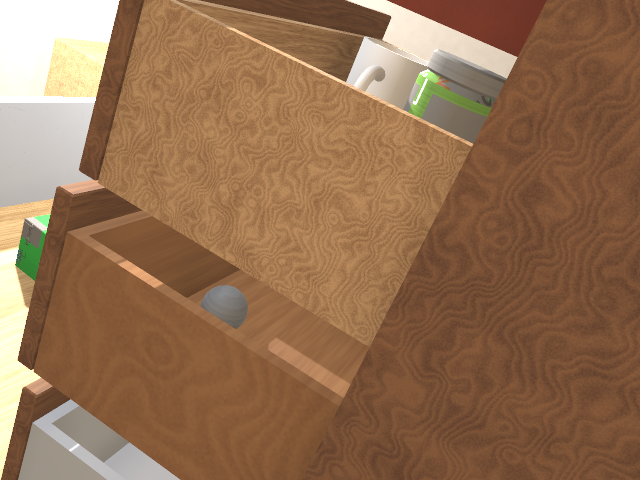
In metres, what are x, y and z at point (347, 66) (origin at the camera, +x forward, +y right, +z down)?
(0.531, 0.024, -0.153)

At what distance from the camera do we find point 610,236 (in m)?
0.209

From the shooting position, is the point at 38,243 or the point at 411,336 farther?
the point at 38,243

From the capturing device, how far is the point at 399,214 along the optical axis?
257mm

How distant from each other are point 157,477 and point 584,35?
46.5 centimetres

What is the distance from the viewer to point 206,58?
0.906ft

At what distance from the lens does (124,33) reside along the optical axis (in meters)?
0.288

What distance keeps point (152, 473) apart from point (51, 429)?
0.146 m

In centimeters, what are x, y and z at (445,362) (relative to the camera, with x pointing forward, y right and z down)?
(24.4, 5.1, 4.9)

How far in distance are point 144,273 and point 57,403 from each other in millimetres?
141

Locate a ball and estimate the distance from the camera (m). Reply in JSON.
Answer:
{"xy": [226, 305], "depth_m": 0.459}

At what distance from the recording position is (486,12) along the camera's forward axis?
225 millimetres

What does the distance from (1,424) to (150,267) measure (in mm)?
222

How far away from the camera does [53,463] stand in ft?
1.271

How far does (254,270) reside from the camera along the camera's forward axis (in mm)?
292

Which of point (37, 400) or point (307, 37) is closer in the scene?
point (37, 400)

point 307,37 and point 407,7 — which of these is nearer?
point 407,7

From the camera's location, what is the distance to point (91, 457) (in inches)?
14.97
